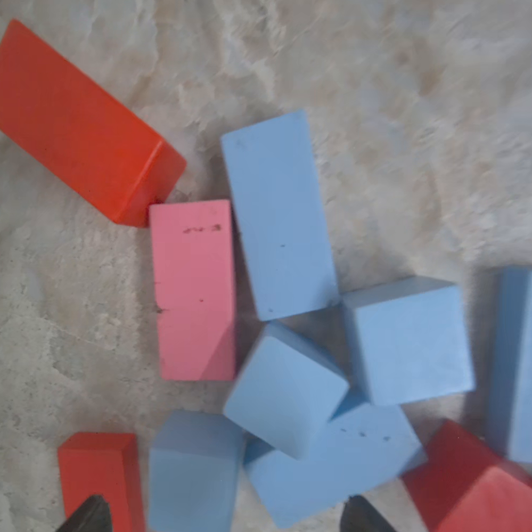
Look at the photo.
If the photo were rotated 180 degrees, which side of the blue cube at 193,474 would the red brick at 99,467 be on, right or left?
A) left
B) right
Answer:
B
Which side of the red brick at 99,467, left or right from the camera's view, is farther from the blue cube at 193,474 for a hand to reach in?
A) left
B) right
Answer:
A
